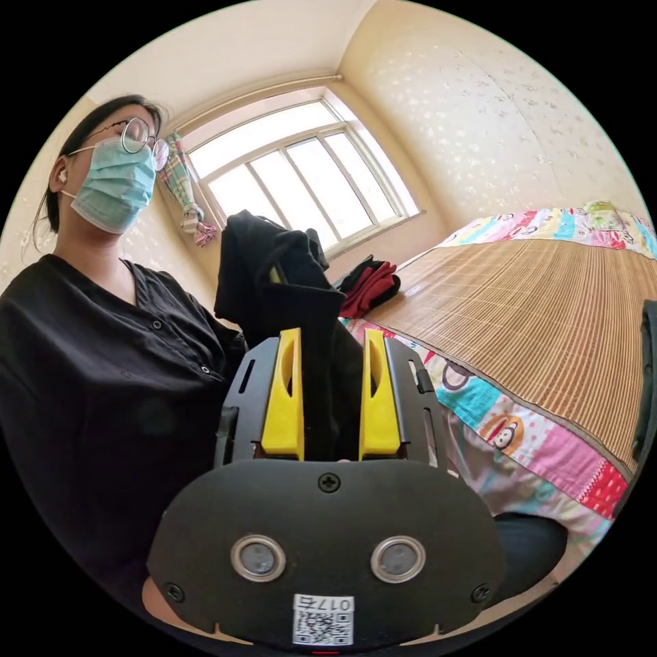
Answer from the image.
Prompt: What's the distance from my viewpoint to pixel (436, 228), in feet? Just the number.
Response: 7.0

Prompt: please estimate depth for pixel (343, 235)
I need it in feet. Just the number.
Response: 7.4

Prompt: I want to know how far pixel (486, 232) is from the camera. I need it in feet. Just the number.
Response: 3.9

